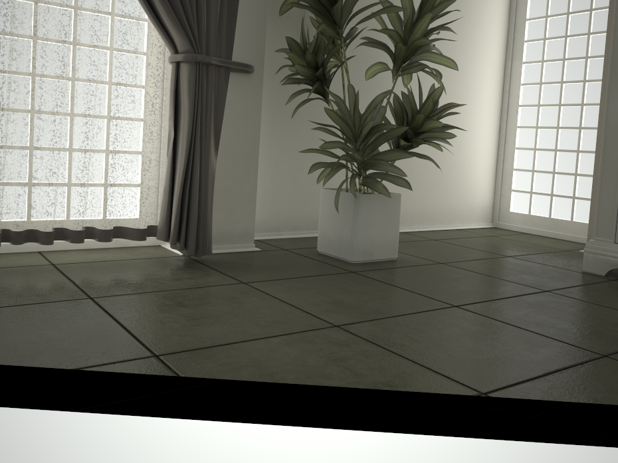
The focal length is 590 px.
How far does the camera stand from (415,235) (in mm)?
4109

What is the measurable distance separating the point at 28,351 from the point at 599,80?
4.00 metres

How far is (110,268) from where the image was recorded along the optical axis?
2.56 m

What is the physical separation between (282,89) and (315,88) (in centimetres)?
51

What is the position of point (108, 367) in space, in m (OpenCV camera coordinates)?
(-0.50, 0.34, 1.50)

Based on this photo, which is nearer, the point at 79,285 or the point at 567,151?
the point at 79,285

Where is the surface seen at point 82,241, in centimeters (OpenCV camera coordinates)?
(-98, 4, 255)

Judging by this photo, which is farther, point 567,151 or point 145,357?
point 567,151

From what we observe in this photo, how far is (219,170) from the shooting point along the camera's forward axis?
9.84 feet

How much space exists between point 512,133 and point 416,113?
1.95m

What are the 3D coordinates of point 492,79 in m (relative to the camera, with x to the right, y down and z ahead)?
(1.46, -1.21, 4.60)

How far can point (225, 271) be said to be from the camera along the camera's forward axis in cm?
264

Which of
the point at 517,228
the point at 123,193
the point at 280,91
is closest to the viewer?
the point at 123,193

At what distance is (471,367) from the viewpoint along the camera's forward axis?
5.46ft

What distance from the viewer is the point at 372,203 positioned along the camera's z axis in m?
3.00

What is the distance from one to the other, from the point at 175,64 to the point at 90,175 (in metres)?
0.63

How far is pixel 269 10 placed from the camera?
3348mm

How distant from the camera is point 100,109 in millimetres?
2594

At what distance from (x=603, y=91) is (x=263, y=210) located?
230 cm

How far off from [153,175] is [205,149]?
304mm

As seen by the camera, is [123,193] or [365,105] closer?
[123,193]

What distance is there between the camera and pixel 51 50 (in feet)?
7.85

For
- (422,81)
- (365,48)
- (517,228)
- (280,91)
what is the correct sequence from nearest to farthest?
(280,91)
(365,48)
(422,81)
(517,228)
